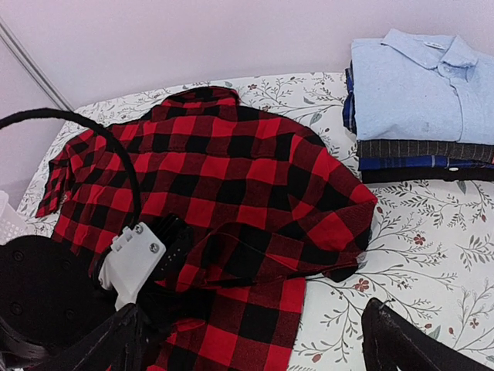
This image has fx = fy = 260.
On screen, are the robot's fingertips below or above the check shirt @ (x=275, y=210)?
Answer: The robot's fingertips appear below the check shirt @ (x=275, y=210) in the shot.
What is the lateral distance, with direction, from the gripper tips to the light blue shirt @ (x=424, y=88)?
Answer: Something like 200 millimetres right.
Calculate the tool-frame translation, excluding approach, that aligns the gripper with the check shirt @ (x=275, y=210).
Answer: The gripper should go 33 millimetres right and 83 millimetres down.
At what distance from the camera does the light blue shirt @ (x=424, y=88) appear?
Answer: 239 millimetres from the camera.
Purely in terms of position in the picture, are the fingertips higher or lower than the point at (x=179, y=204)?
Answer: In the picture, the fingertips appear lower than the point at (x=179, y=204).
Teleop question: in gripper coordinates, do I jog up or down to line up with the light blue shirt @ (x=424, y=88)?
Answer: Go up.
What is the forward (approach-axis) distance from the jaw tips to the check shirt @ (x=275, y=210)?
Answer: Close to 222 millimetres.
